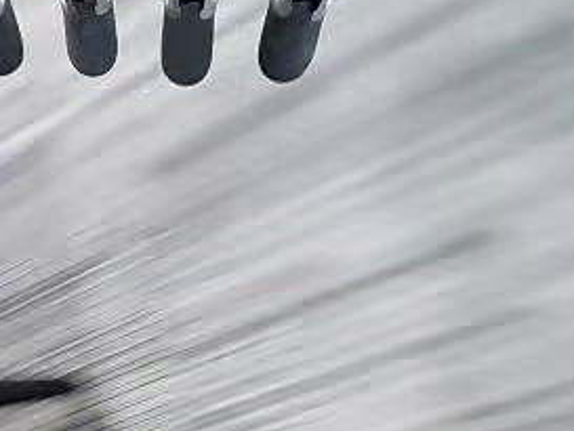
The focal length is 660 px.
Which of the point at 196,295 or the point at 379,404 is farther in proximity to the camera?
the point at 196,295

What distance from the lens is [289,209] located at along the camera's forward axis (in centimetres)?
66.9

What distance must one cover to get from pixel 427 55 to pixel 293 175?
0.529 ft

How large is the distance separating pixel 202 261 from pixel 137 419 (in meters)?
0.18

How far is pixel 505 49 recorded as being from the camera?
2.091 feet

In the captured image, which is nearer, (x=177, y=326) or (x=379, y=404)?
(x=379, y=404)

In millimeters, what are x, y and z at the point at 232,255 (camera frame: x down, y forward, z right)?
(40, 678, -56)

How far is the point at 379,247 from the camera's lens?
0.64m

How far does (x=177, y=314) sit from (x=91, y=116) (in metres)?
0.26

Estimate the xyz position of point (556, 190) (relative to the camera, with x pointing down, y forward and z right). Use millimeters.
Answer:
(-20, 606, 212)

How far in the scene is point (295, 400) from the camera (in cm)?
63.5

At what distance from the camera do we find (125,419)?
2.246 ft

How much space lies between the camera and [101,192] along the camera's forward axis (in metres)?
0.74

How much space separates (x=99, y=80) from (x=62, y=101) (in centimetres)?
5.8

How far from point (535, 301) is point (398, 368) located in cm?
12.0

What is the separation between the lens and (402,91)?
65.7 centimetres

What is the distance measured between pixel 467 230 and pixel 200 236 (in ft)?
0.82

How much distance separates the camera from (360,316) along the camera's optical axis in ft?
2.07

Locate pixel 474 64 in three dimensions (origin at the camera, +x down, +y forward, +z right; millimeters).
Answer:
(-134, 643, 159)

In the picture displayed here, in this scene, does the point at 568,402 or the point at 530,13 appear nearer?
the point at 568,402

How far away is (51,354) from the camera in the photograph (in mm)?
726
